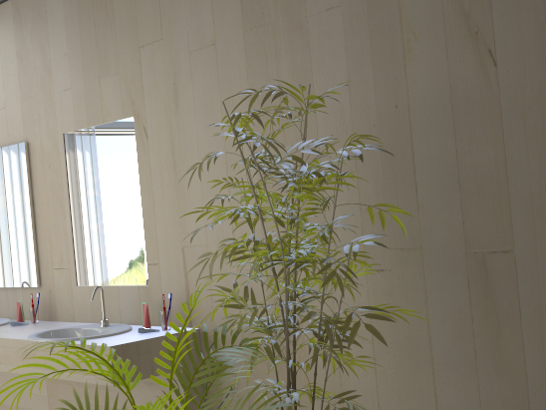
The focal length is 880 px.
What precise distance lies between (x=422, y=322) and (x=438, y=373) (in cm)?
19

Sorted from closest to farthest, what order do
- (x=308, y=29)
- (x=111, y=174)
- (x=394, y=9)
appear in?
(x=394, y=9), (x=308, y=29), (x=111, y=174)

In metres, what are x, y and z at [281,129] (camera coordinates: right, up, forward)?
(0.02, 0.24, 2.76)

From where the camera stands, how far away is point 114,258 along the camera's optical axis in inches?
183

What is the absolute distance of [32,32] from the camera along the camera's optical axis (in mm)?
5064

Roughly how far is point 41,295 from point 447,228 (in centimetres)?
281

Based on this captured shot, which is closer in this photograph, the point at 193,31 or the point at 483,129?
the point at 483,129

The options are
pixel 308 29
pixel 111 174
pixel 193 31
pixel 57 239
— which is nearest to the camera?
pixel 308 29

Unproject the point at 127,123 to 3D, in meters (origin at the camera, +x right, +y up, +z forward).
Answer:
(-0.75, 0.42, 4.50)

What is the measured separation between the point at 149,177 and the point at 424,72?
165cm

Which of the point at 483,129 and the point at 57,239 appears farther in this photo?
the point at 57,239

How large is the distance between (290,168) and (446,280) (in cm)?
72

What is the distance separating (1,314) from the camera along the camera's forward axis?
18.0 ft

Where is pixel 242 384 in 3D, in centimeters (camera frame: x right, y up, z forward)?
(-14, -82, 402)

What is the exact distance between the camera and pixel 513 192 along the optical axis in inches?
121

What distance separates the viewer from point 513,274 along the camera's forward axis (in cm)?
308

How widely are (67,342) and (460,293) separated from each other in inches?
60.0

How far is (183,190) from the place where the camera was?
13.9 ft

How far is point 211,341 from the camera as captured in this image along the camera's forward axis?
13.6 ft

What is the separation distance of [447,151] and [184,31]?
152 cm

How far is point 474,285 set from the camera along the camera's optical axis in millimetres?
3187

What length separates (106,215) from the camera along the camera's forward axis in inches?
184
